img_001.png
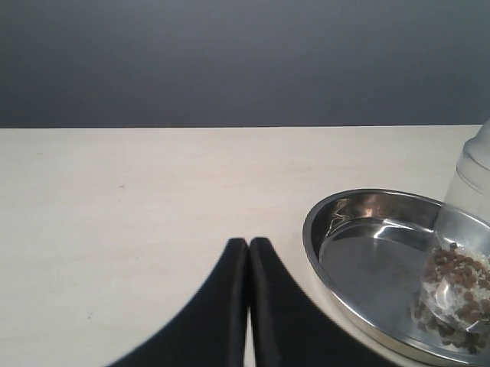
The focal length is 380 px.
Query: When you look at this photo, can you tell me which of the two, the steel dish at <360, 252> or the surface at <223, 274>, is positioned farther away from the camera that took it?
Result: steel dish at <360, 252>
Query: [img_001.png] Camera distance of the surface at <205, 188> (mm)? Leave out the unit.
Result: 512
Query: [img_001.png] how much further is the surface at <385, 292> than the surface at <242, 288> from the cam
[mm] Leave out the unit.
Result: 286
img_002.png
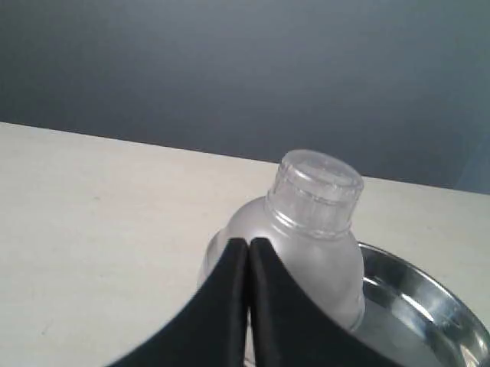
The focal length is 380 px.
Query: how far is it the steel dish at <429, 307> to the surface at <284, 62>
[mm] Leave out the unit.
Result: 680
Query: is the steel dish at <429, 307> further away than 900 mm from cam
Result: No
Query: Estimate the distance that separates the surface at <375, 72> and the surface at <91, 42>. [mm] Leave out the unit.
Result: 715
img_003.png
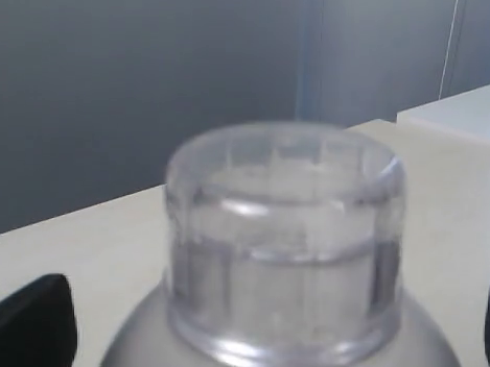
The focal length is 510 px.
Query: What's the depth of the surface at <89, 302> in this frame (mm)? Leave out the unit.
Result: 401
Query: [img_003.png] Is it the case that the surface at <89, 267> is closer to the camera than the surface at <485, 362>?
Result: No
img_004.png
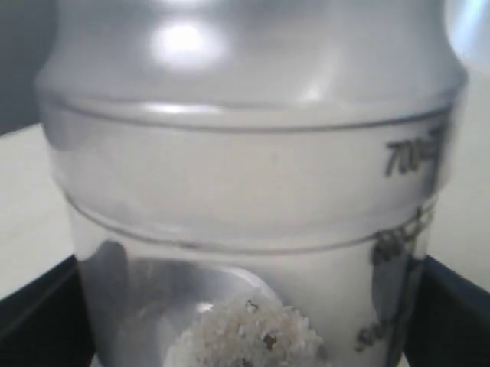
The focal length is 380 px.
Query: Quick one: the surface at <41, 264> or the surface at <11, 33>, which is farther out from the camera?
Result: surface at <11, 33>
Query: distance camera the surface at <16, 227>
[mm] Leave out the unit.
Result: 358
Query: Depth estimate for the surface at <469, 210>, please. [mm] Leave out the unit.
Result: 400
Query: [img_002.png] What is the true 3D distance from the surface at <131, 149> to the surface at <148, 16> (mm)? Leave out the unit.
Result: 376
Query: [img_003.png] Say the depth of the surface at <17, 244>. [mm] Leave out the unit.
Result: 479
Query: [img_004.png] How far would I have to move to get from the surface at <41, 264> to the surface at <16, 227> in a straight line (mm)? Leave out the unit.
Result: 57
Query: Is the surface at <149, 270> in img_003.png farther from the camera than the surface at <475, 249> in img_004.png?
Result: Yes
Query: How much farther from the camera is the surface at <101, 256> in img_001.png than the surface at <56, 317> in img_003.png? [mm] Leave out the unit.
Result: 269
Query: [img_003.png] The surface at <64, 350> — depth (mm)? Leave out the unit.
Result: 117
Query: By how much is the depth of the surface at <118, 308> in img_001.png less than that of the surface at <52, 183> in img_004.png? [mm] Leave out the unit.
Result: 77
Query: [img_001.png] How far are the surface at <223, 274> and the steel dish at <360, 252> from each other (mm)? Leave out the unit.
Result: 365
